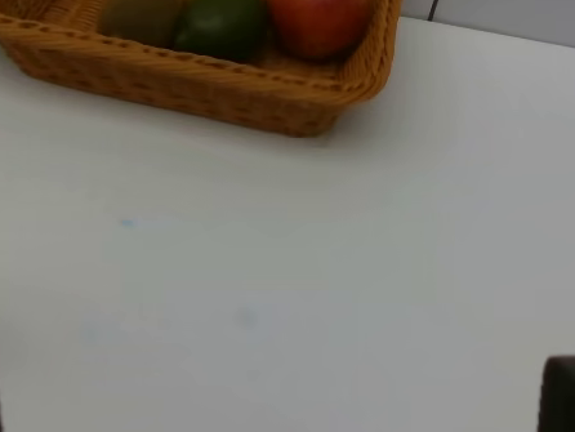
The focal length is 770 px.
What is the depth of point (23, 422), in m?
0.396
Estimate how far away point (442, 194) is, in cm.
53.9
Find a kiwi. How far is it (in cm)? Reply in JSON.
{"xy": [141, 13], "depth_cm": 54.3}
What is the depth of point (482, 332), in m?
0.461
